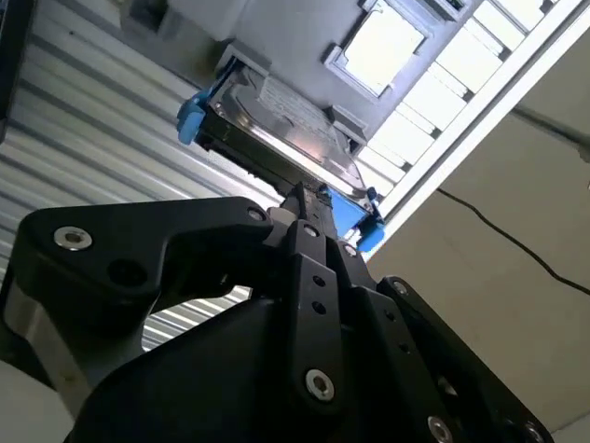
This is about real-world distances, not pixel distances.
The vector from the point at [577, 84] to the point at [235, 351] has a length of 1.370 m.
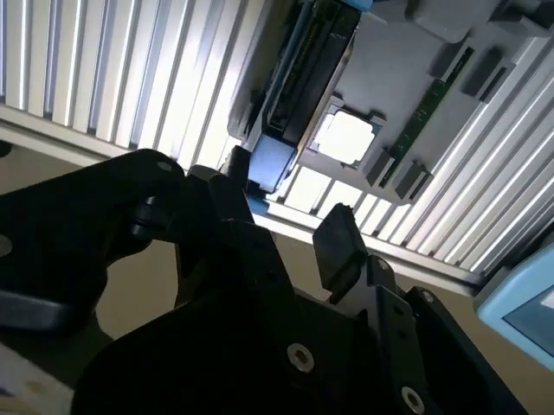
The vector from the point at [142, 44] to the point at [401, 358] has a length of 0.313 m.
